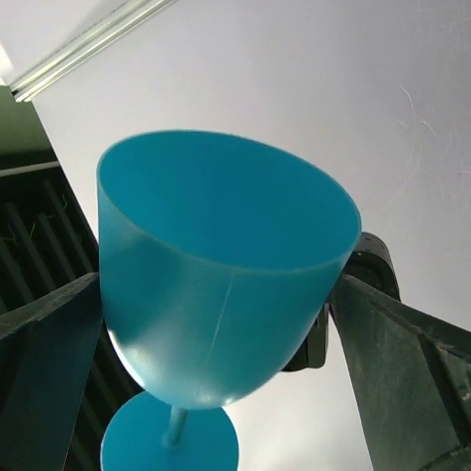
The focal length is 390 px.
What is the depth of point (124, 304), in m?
0.114
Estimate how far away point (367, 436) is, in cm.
11.7
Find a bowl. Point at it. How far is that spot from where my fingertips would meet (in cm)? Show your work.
Where the fingertips would meet: pixel (218, 283), depth: about 14.9 cm
Bowl: pixel (220, 281), depth: about 9.7 cm
Ahead = object depth - fingertip depth = 9.7 - 14.9 = -5.2 cm
Right of the fingertips: about 0.1 cm
Down from the fingertips: about -0.7 cm
Straight-line distance = sqrt(ahead^2 + right^2 + down^2) = sqrt((-5.2)^2 + 0.1^2 + (-0.7)^2) = 5.2 cm
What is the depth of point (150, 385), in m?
0.128
